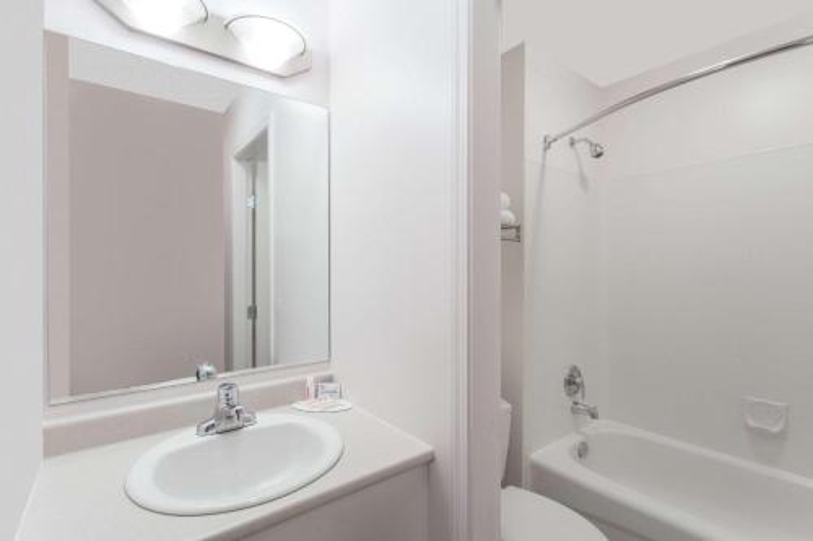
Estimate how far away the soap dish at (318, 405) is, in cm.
127.3
